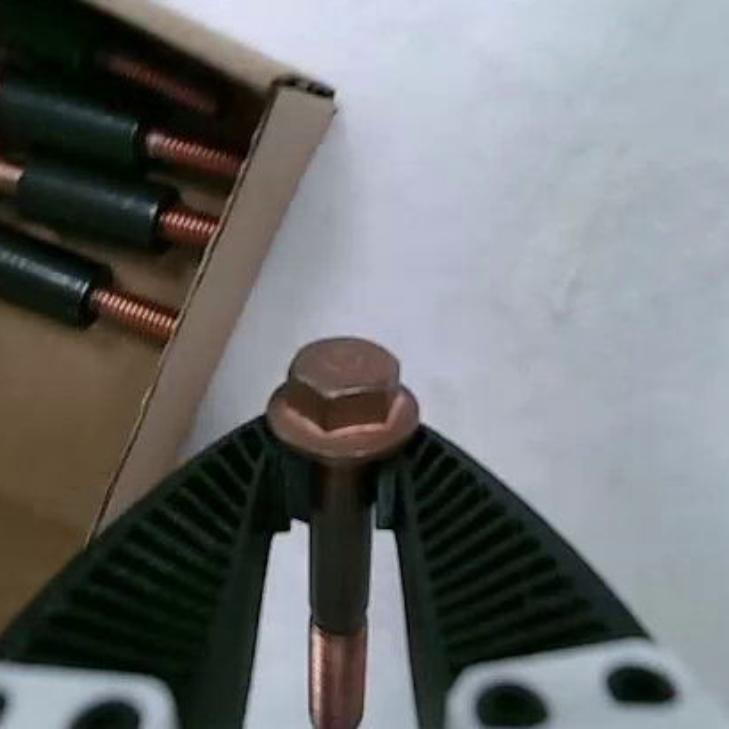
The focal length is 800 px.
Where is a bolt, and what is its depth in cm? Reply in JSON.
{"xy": [38, 275], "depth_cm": 21.1}
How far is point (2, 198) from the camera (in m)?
0.215
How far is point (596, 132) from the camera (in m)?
0.197
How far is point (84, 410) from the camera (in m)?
0.228
